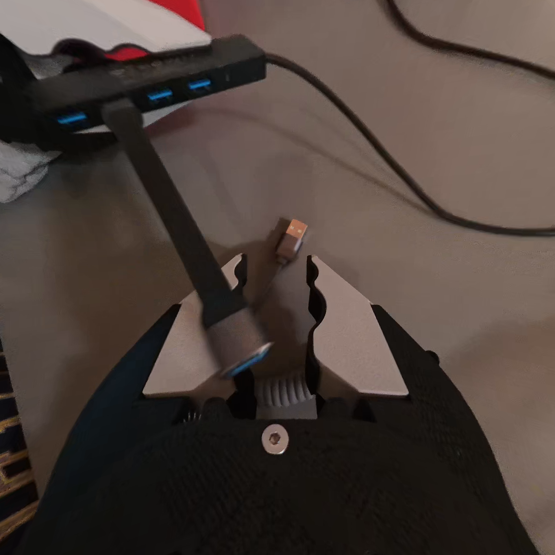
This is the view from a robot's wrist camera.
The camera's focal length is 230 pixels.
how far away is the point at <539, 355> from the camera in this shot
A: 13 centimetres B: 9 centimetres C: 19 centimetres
A
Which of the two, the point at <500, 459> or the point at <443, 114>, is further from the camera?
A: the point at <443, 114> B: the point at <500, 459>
A
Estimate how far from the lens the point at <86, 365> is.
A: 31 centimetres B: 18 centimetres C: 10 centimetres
B
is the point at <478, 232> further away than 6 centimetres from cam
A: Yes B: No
A
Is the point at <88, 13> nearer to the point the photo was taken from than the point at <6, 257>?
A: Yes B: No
A
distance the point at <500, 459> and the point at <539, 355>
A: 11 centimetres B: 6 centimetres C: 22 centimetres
B
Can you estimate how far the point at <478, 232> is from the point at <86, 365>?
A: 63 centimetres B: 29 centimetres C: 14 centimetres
B
